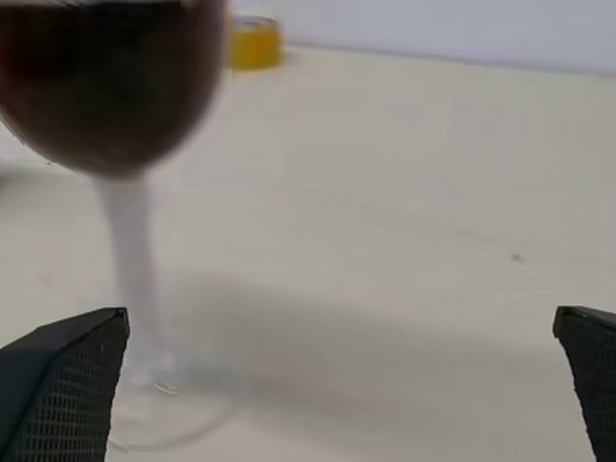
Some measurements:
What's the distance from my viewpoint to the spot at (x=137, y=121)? The spot at (x=137, y=121) sits about 0.172 meters away.
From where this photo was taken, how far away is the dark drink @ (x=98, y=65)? Around 0.160 meters.
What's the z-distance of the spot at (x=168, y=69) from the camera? I'd estimate 0.171 meters.
